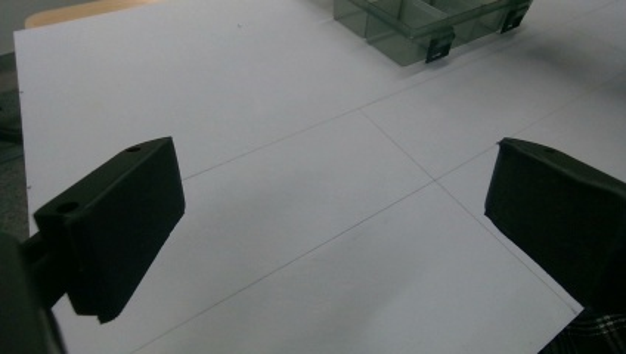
greater camera distance (the spot at (275, 177), the spot at (177, 250)): spot at (275, 177)
distance camera to the spot at (555, 129) (cm): 26.4
distance the spot at (177, 250) to the spot at (465, 170) (cm): 20.4
depth of the spot at (465, 170) (cm): 23.4
Euclidean distance the spot at (576, 102) to the spot at (192, 108) (cm): 34.3
